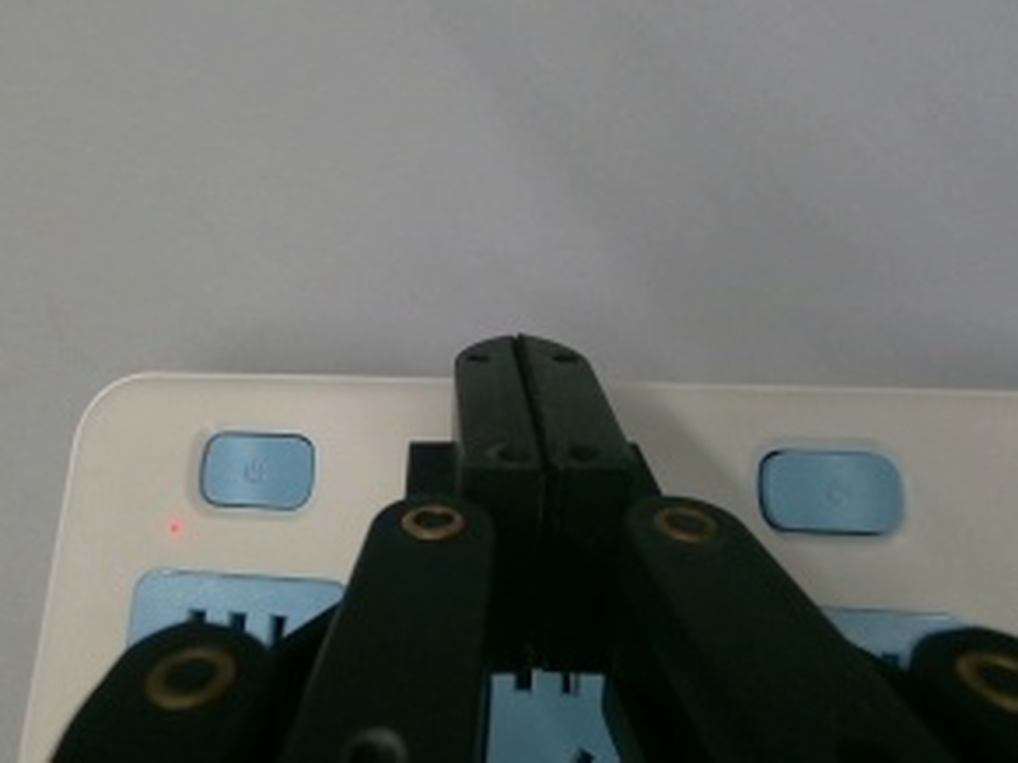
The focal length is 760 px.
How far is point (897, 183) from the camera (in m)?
0.142
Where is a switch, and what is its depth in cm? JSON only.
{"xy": [257, 470], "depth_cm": 11.6}
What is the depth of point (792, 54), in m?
0.152
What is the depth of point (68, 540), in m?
0.118
